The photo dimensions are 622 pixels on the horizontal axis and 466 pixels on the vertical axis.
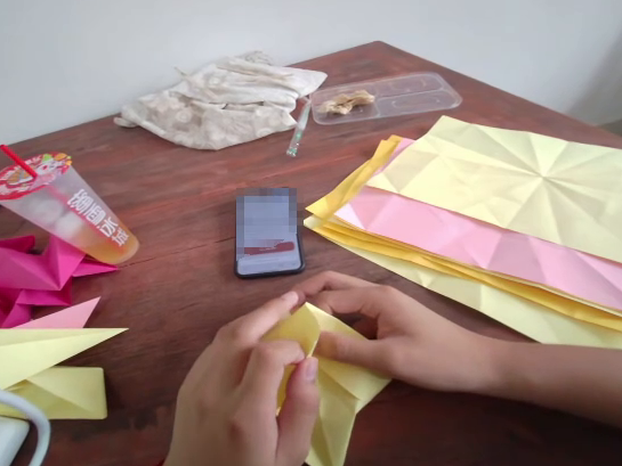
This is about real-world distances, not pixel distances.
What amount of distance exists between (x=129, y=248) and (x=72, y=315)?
11.4 centimetres

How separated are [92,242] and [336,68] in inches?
25.53

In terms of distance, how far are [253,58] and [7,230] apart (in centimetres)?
64.6

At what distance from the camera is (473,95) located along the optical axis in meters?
0.562

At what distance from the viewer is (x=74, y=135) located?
68.5cm

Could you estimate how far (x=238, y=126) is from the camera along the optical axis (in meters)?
0.531

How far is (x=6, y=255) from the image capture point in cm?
37.6

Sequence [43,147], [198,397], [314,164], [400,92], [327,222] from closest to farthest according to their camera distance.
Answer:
1. [198,397]
2. [327,222]
3. [314,164]
4. [400,92]
5. [43,147]

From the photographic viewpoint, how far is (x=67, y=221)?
1.209 feet

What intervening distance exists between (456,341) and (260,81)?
0.593 metres

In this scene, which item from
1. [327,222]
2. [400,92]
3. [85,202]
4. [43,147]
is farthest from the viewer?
[43,147]

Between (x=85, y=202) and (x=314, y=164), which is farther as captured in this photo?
(x=314, y=164)

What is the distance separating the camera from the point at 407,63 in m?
0.672

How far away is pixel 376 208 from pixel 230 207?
0.588ft

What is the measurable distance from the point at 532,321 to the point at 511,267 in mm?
55

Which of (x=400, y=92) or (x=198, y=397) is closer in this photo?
(x=198, y=397)

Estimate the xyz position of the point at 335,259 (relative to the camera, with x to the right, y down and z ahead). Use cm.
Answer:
(2.2, 3.3, 38.7)

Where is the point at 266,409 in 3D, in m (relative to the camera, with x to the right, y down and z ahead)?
(-0.027, 0.126, 0.218)

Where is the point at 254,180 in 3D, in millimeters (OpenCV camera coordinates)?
(-80, -97, 483)

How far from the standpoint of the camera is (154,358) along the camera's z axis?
338 millimetres

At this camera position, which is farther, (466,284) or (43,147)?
(43,147)

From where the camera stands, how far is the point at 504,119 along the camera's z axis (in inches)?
20.01

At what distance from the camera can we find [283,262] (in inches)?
14.75
